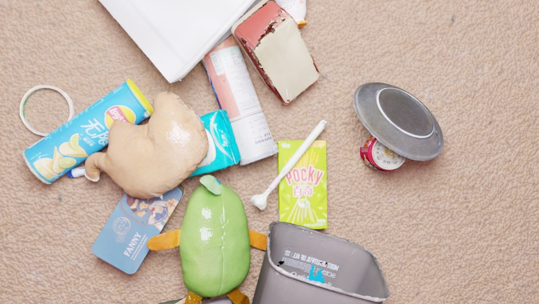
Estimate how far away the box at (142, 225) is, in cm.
98.4
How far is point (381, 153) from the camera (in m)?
0.97
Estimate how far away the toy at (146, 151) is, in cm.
91.3
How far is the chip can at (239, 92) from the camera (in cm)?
98.2
